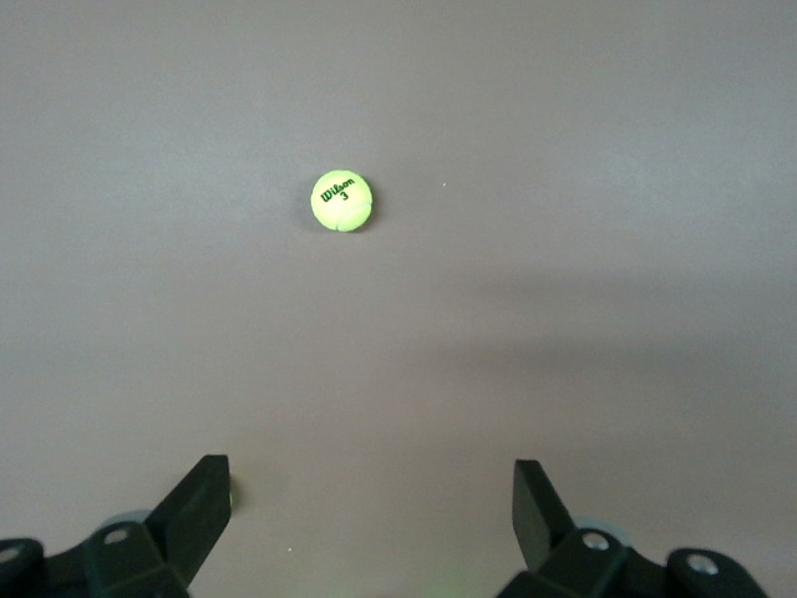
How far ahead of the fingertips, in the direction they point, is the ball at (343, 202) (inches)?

Approx. 14.8 inches.

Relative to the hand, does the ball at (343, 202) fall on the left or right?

Left.

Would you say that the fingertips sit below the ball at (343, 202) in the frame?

Yes.

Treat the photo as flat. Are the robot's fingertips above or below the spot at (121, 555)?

Above.

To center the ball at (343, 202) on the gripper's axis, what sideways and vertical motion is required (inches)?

Left 2.2 inches, up 5.5 inches.

